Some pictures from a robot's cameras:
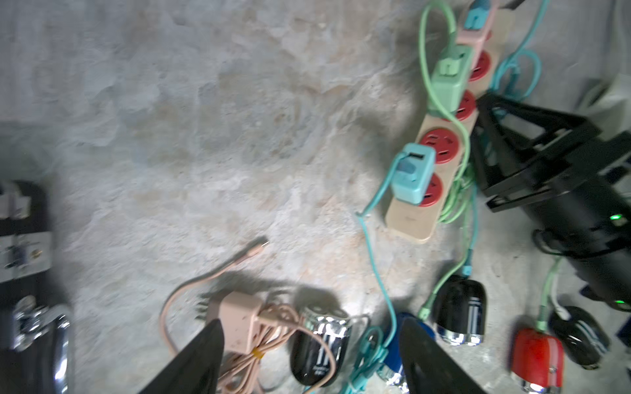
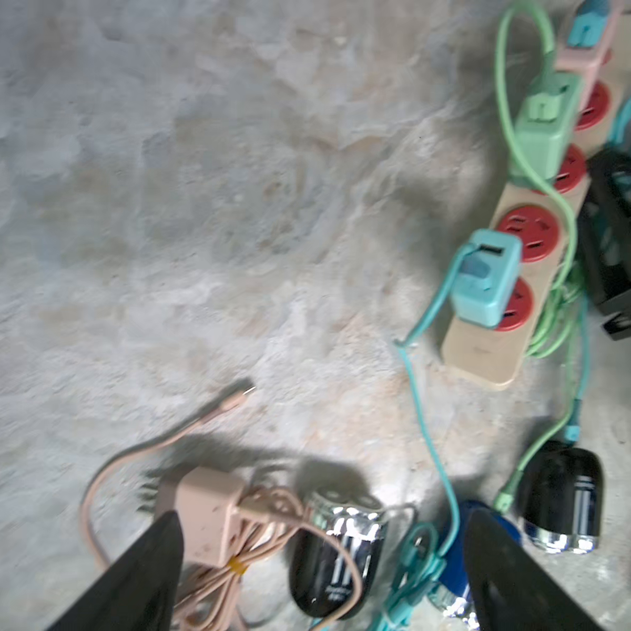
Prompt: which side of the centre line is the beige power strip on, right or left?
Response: Right

